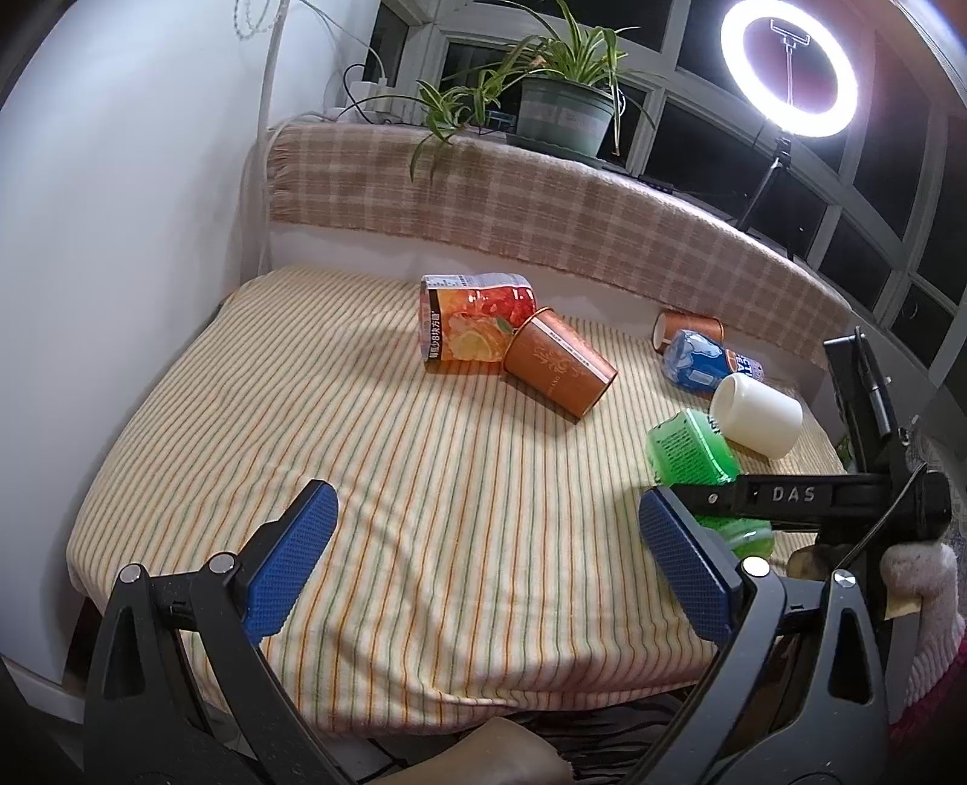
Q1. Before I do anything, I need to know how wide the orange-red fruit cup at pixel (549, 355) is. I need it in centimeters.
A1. About 6 cm.

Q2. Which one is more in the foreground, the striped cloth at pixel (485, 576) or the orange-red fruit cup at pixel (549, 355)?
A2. The striped cloth sits closer.

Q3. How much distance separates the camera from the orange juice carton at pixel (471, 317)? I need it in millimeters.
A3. Maybe 302 mm.

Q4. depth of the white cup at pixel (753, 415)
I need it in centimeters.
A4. The depth is 30 cm.

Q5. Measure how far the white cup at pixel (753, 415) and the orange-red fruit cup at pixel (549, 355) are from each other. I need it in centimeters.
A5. Around 23 cm, point to point.

